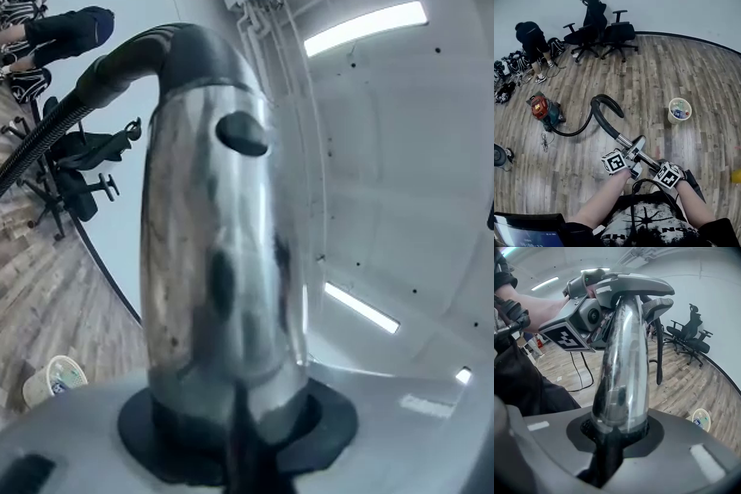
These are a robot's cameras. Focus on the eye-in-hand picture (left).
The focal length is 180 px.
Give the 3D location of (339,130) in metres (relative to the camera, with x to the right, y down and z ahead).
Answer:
(1.382, -1.725, 2.343)

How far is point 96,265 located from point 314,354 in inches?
146.52

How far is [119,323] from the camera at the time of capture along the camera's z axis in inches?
69.48

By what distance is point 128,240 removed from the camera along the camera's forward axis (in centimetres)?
208.4

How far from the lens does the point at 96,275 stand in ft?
5.916

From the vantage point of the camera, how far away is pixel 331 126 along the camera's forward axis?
2.414 meters

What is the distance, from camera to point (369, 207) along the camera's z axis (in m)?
2.513

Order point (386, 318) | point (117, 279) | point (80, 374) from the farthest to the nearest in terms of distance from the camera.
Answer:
point (117, 279) > point (386, 318) > point (80, 374)

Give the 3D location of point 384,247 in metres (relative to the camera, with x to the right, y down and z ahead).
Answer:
(2.134, -0.030, 2.490)

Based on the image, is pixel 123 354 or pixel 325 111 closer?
pixel 123 354

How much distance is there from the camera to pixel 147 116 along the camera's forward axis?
1.746 metres

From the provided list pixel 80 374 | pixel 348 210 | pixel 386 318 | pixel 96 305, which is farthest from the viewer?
pixel 348 210

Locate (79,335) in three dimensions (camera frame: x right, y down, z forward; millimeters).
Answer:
(-1271, 661, 933)

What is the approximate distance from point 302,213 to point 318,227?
39.5 cm

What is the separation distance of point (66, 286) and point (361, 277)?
13.384ft

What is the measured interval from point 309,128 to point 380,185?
1.302 metres

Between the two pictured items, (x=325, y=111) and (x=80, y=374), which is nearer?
(x=80, y=374)

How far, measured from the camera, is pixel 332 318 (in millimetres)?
3375

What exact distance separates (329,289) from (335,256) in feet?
3.344

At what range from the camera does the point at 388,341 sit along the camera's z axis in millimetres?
2614

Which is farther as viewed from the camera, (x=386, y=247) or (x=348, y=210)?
(x=348, y=210)

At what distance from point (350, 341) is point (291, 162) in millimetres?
3313

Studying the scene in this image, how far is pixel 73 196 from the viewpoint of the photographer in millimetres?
1063
